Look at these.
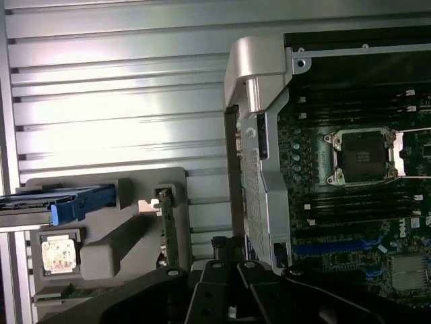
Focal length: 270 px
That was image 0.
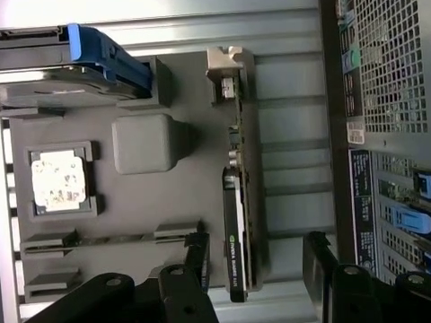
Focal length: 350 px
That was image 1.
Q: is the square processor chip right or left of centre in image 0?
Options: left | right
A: right
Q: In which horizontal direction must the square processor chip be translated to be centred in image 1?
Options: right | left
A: right
